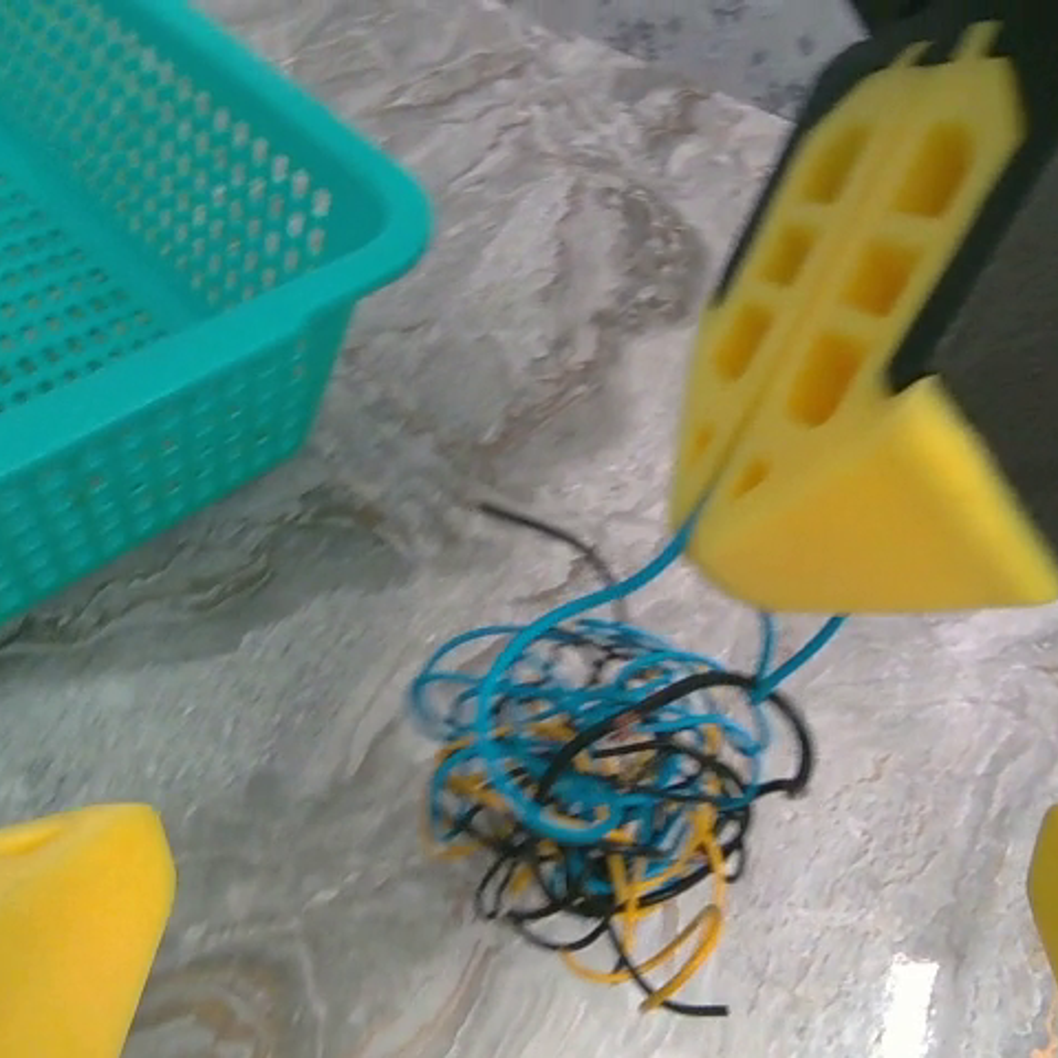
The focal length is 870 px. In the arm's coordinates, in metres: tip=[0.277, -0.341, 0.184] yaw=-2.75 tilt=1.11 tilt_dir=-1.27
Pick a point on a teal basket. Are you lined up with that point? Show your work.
Teal basket: pixel (131, 236)
Spot straight below the gripper: (492, 1049)
Error right in the image ≈ -0.169 m
Error up in the image ≈ 0.278 m
Image right, in the arm's axes = (cos(yaw), sin(yaw)) = (cos(-2.75), sin(-2.75)) = (-0.924, -0.382)
Image up, in the arm's axes = (-sin(yaw), cos(yaw)) = (0.382, -0.924)
Move = error right · image right + error up · image up = -0.169 · (-0.924, -0.382) + 0.278 · (0.382, -0.924) = (0.262, -0.192) m
Target = tip + move = (0.277, -0.341) + (0.262, -0.192) = (0.539, -0.533) m
Length of the move = √(0.262² + (-0.192)²) = 0.325 m
Lined up (within 0.02 m)? 0.325 ≥ 0.02, so no
